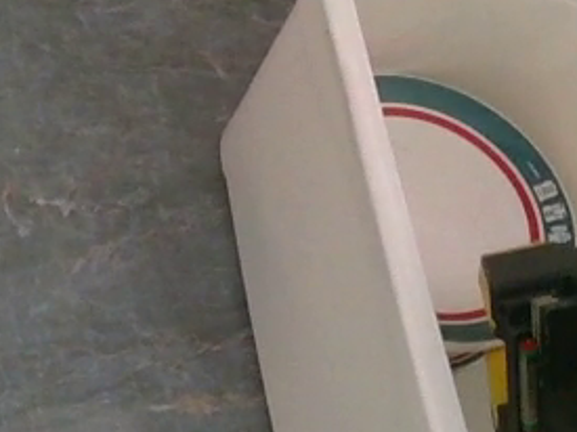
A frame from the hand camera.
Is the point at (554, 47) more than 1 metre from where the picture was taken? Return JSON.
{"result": false}

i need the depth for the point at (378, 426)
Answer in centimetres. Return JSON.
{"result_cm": 32.5}

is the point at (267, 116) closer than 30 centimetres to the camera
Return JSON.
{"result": false}

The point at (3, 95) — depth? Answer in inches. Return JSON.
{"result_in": 17.6}

